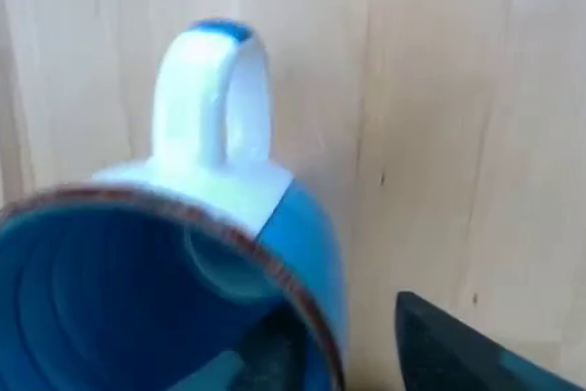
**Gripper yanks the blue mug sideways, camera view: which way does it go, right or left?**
right

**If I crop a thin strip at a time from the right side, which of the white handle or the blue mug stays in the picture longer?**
the blue mug

